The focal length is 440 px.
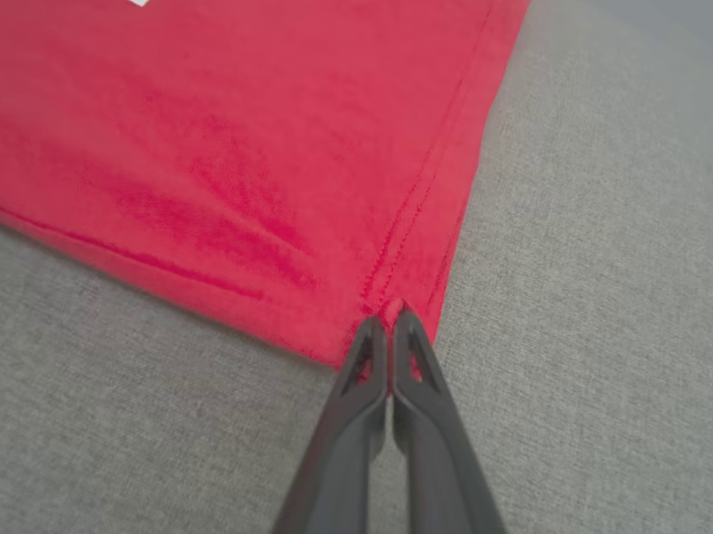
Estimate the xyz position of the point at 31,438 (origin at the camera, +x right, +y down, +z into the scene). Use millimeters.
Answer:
(-81, 43, 112)

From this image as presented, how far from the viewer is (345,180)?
0.150m

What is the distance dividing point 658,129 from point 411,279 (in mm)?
186

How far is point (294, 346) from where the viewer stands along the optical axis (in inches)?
4.96

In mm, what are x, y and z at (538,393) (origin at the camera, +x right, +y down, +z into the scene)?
(61, 42, 143)

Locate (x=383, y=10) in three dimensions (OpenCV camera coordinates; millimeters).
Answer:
(12, -114, 189)

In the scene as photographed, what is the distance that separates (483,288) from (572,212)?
6.2 centimetres

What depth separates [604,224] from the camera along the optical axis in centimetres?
18.3

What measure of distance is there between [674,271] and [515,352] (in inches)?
3.71

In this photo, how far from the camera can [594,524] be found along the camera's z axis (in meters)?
0.130

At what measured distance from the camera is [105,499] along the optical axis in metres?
0.110

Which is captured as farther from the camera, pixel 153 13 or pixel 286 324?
pixel 153 13

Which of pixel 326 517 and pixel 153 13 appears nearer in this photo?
pixel 326 517

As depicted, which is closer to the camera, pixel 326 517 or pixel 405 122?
pixel 326 517

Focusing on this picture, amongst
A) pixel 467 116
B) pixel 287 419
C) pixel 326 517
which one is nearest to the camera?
pixel 326 517

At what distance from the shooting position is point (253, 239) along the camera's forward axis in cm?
13.3

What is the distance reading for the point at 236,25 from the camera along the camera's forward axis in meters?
0.170

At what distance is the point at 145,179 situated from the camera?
13.6 centimetres

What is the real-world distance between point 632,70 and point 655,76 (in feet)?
0.056

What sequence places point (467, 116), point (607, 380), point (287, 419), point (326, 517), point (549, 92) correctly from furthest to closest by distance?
point (549, 92)
point (467, 116)
point (607, 380)
point (287, 419)
point (326, 517)

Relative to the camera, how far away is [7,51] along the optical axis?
14.6cm

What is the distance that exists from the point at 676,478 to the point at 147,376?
171 millimetres

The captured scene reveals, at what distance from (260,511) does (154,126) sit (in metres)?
0.120
